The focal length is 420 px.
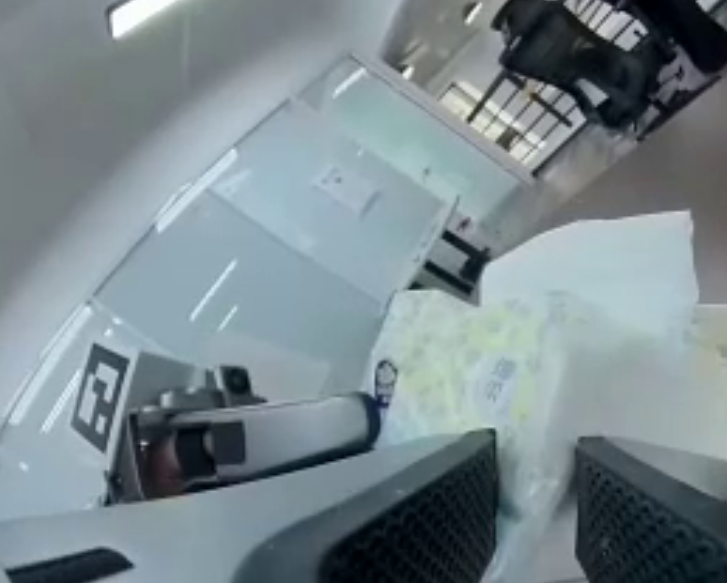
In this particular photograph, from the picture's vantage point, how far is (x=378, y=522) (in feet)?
0.273

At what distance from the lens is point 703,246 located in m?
0.295

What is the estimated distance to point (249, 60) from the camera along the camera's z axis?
3606 millimetres

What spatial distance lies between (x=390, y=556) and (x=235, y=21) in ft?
13.361

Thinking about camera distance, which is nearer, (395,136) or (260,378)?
(260,378)

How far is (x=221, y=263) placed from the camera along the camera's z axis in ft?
10.144

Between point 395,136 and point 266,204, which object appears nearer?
point 266,204

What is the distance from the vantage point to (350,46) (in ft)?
12.857

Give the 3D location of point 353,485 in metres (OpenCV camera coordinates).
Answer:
(-0.004, 0.041, 0.093)

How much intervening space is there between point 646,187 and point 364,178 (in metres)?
3.191

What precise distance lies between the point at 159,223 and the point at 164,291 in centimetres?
48.1

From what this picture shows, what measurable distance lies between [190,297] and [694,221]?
3.030 metres

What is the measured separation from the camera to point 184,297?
296.8 centimetres

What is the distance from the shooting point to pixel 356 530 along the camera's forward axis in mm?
81

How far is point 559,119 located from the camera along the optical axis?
3397 millimetres

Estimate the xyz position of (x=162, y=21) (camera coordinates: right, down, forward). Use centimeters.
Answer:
(-153.5, -176.4, 273.8)

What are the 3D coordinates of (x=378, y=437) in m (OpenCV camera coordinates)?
(0.005, 0.063, 0.188)

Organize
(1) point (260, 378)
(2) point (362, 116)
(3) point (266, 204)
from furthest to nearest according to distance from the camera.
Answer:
(2) point (362, 116)
(3) point (266, 204)
(1) point (260, 378)

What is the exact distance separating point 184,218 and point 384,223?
1.464 meters

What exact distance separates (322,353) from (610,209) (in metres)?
2.640

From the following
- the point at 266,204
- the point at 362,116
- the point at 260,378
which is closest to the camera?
the point at 260,378

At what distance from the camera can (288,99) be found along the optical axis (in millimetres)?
3585
